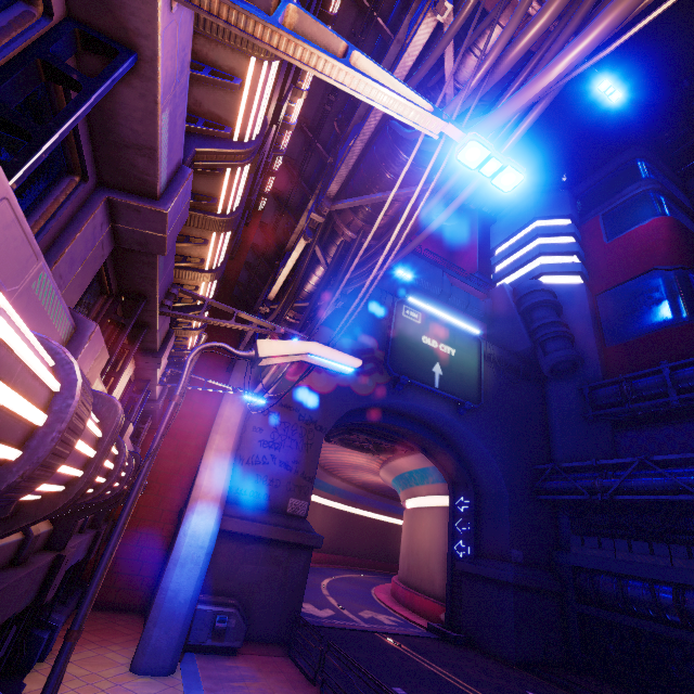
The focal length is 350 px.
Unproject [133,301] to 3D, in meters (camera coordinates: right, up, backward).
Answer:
(-3.59, 0.76, -5.85)

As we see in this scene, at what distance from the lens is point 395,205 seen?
8.00m

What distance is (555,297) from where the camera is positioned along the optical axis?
28250 mm

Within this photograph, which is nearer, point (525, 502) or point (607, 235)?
point (525, 502)

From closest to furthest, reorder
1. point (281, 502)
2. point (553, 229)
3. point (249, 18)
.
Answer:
1. point (249, 18)
2. point (281, 502)
3. point (553, 229)

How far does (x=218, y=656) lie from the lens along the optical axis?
37.2 ft

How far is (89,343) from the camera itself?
3113 mm

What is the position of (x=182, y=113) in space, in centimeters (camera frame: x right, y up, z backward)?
(-167, 238, -353)

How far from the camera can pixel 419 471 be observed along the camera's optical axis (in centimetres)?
3011

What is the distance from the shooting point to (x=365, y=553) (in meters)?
58.3

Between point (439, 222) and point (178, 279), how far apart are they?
5.84 meters

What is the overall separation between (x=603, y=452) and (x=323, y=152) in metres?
26.7

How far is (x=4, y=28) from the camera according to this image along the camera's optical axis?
2.07 meters

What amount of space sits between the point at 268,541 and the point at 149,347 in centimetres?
1094

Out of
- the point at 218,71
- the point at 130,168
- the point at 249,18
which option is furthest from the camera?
the point at 218,71

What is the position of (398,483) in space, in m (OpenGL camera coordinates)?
(5.40, -14.28, -36.41)

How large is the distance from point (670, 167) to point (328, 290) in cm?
6212

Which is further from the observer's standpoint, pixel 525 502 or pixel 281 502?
pixel 525 502

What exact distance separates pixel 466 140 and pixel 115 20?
2.87 metres

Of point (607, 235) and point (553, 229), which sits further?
point (553, 229)

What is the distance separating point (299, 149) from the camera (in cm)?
1165

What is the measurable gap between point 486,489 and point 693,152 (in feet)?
187

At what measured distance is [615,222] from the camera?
31.8 m
